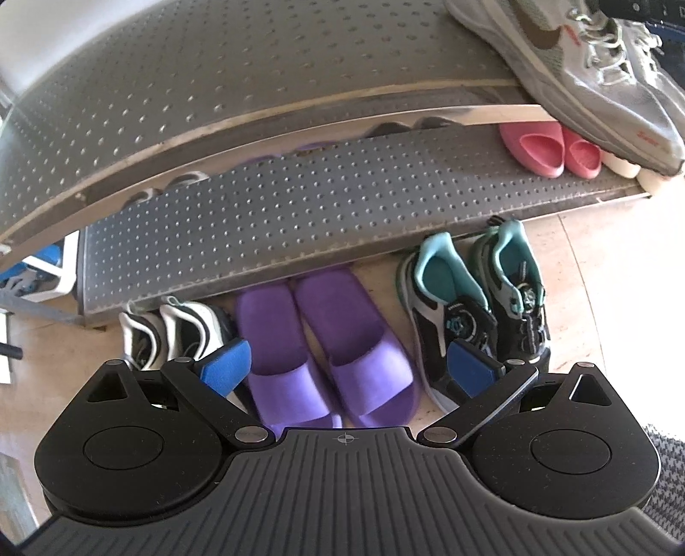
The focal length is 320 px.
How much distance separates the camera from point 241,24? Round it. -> 19 cm
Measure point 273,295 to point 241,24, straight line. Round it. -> 32 cm
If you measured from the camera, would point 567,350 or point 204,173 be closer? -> Point 204,173
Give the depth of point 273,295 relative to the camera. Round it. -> 42 cm
